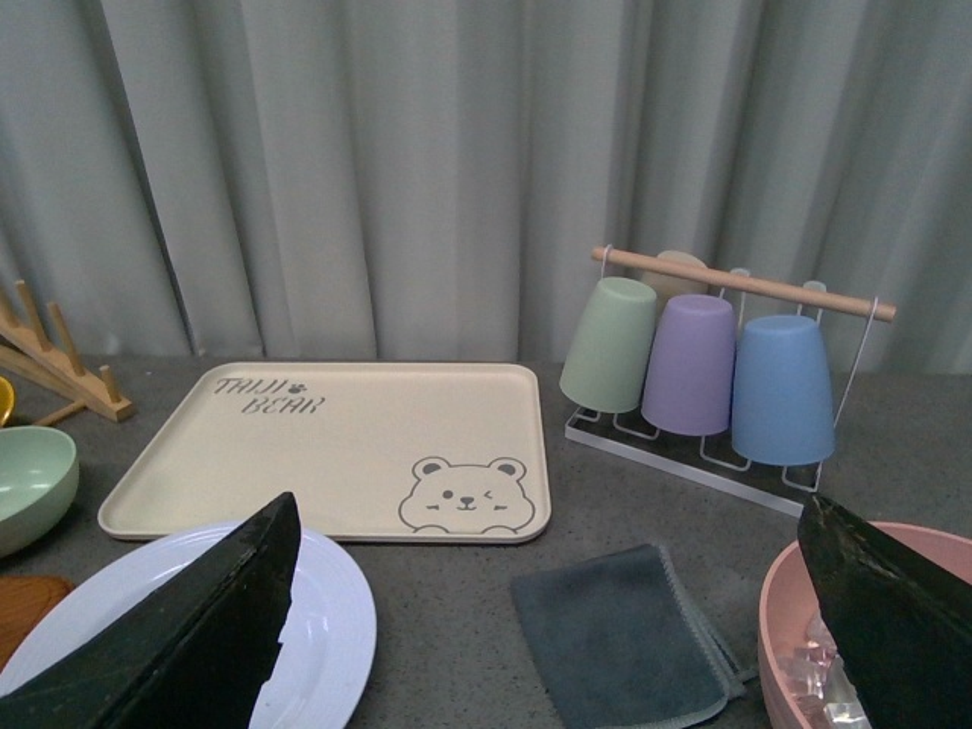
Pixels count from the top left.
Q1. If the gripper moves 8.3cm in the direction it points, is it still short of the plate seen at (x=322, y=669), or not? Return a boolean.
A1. true

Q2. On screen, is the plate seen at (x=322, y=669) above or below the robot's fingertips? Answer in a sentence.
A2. The plate seen at (x=322, y=669) appears below the robot's fingertips in the photo.

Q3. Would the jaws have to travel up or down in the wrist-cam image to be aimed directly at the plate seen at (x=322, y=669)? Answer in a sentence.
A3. Move down in the image.

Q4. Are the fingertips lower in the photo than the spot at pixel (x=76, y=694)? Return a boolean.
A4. False.

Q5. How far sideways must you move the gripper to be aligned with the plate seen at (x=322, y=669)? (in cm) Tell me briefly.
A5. Should be 11.0cm left.

